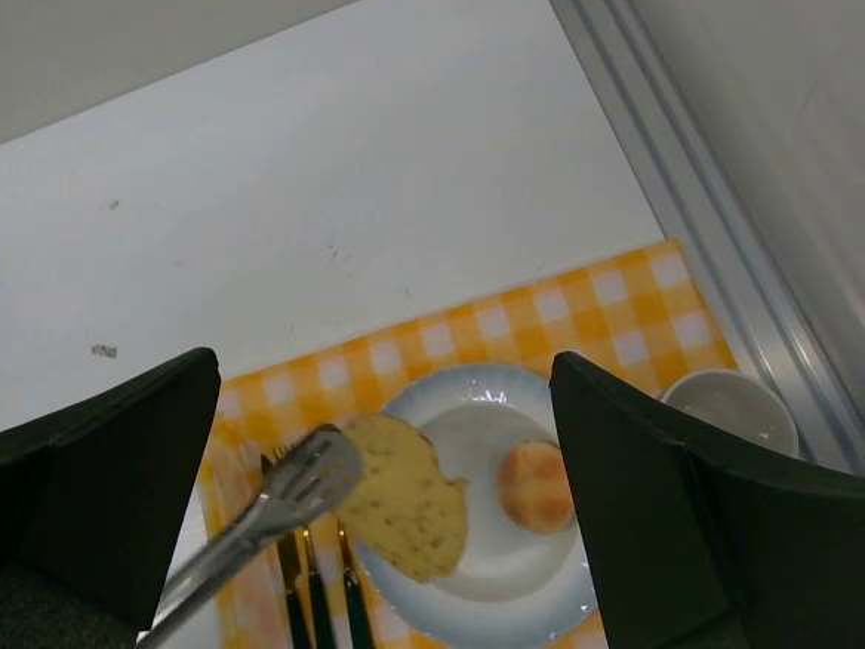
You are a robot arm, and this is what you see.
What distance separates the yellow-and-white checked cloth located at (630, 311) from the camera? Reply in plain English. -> The camera is 48.1 centimeters from the yellow-and-white checked cloth located at (630, 311).
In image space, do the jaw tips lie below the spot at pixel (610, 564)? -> No.
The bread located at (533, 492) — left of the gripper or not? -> no
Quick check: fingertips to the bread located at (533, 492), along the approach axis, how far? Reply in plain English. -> Still 7.6 centimeters.
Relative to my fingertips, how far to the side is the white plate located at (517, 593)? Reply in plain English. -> Should be 8.9 centimeters right.
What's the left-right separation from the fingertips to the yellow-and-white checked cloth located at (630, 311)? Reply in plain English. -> For the yellow-and-white checked cloth located at (630, 311): 19.2 centimeters right.
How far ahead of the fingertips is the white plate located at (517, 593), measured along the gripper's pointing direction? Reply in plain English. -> Looks like 2.2 centimeters.
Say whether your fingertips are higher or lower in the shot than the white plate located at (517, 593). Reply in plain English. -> In the shot, the fingertips appear higher than the white plate located at (517, 593).
